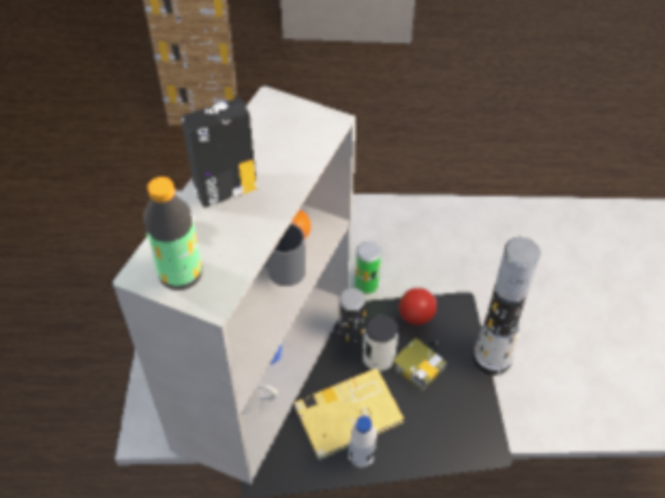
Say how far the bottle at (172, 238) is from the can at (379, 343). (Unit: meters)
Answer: roughly 0.67 m
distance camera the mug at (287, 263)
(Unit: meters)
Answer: roughly 1.55 m
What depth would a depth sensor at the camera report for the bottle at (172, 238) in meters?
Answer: roughly 1.17 m
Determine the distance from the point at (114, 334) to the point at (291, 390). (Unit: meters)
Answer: roughly 1.21 m
